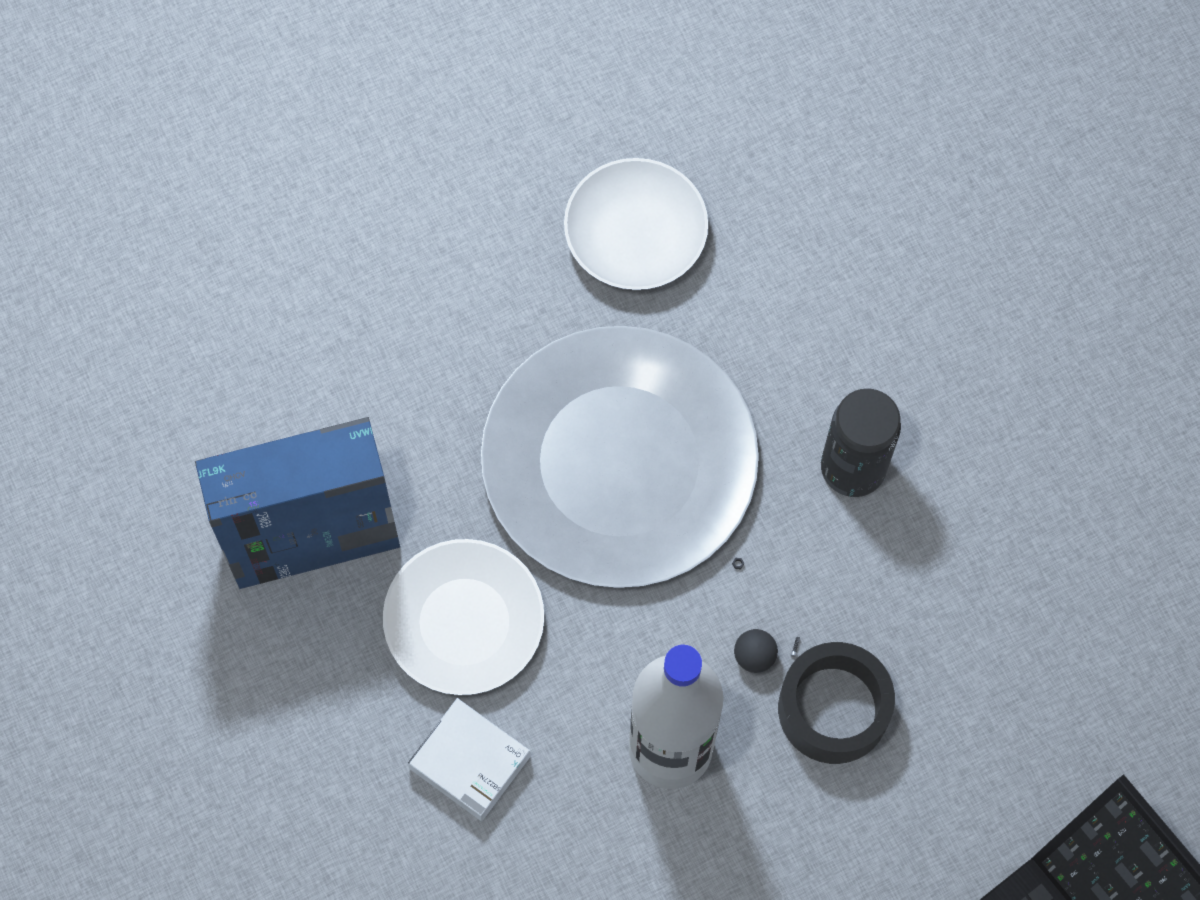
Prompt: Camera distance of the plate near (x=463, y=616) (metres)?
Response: 2.32 m

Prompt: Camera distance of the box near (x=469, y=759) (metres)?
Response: 2.25 m

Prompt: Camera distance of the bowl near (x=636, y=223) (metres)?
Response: 2.45 m

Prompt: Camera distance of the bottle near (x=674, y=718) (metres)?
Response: 2.07 m

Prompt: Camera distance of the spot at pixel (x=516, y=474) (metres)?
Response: 2.36 m

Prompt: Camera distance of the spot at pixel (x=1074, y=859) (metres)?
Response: 2.19 m

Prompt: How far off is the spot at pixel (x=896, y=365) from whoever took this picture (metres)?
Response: 2.41 m

